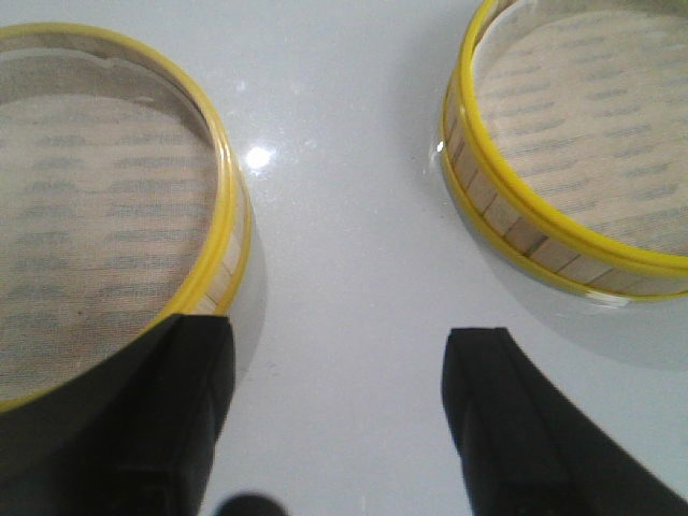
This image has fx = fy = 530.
**Question:** Is the point at (377, 269) farther from the camera than the point at (578, 258)?
**Answer:** Yes

**Question:** Work out how far the point at (364, 82) is from the camera's viewpoint. [cm] Number only.
**Answer:** 37.5

**Question:** Now determine: the point at (120, 174) or the point at (347, 116), which is farther from the camera?
**Answer:** point at (347, 116)

**Question:** how far away is the point at (364, 82) from the point at (120, 174)
[cm] Number only.
**Answer:** 17.5

**Question:** what is distance of the point at (208, 223) to the camera
[cm] Number only.
**Answer:** 30.5

**Question:** Distance of the point at (315, 280) from the lens in cm? Number only.
**Answer:** 32.4

